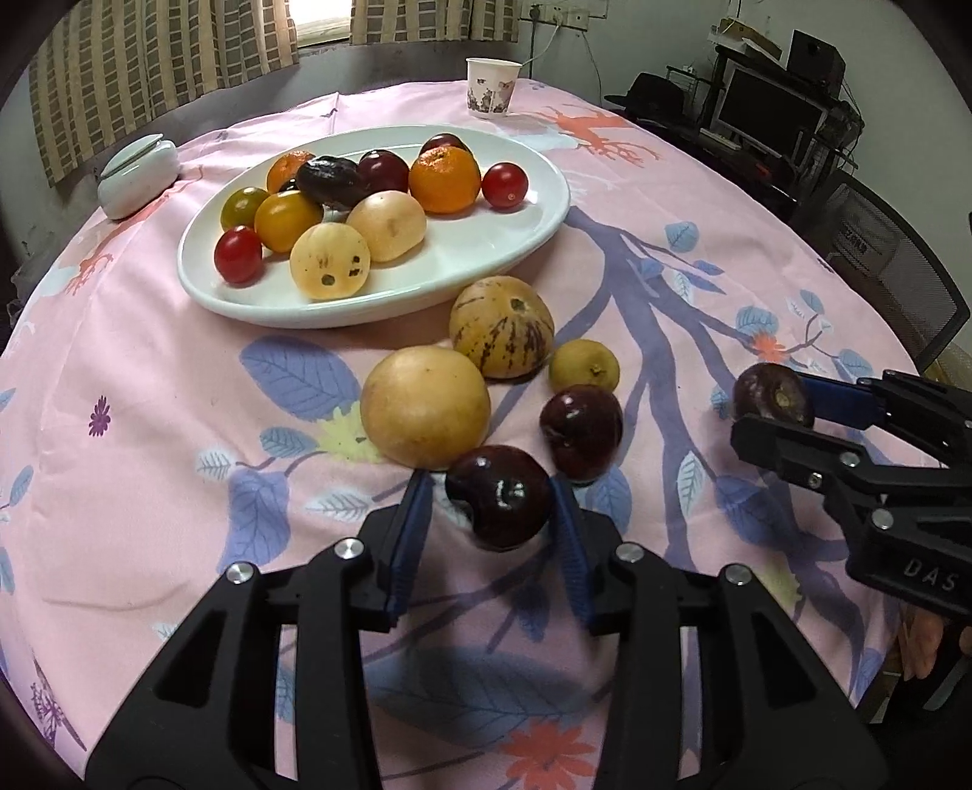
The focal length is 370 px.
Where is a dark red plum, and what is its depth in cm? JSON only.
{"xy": [499, 496], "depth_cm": 10.2}
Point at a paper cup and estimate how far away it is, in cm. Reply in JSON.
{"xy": [489, 87], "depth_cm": 36.0}
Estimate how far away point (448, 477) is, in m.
0.112
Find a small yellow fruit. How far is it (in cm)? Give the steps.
Location: (583, 364)
Edge pixels: (548, 365), (619, 365)
Size in pixels = 619 - 548 = 71 px
Real size ≈ 2.8 cm
Distance from the camera = focal length · real size / size in pixels = 370 · 2.8 / 71 = 14.6 cm
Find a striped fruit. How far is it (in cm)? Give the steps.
Location: (502, 334)
Edge pixels: (462, 290), (543, 364)
Size in pixels = √((543 - 462)² + (364 - 290)²) = 110 px
Real size ≈ 4.3 cm
Distance from the camera = focal length · real size / size in pixels = 370 · 4.3 / 110 = 14.5 cm
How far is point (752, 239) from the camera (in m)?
0.245
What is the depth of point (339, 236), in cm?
15.1
